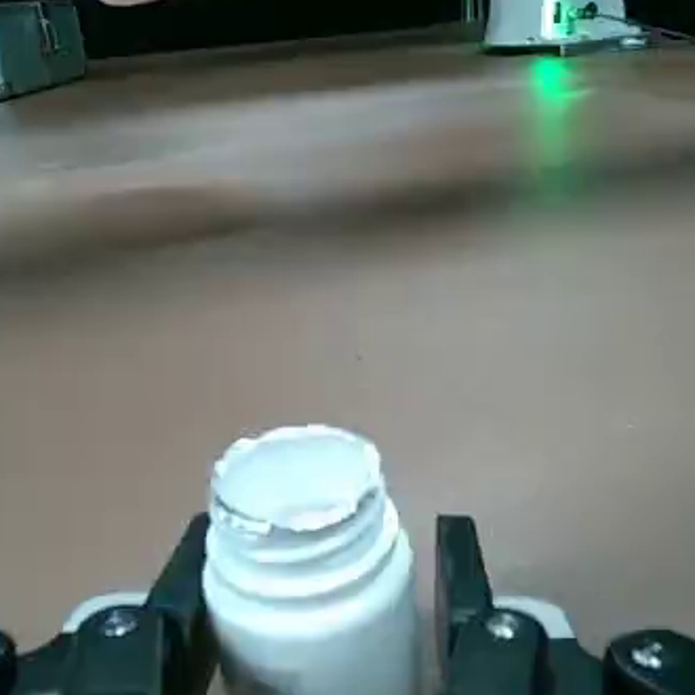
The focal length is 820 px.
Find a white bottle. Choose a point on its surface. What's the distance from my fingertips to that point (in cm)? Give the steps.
Where the fingertips would meet: at (335, 552), depth ≈ 15.6 cm
White bottle: at (306, 580), depth ≈ 11.7 cm
Ahead = object depth - fingertip depth = 11.7 - 15.6 = -3.9 cm
Right of the fingertips ≈ -0.2 cm
Down from the fingertips ≈ -0.9 cm
Straight-line distance = √(ahead² + right² + down²) = √((-3.9)² + (-0.2)² + (-0.9)²) = 4.0 cm
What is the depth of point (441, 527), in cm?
14.0
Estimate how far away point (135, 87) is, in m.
1.112
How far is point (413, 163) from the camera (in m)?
0.552
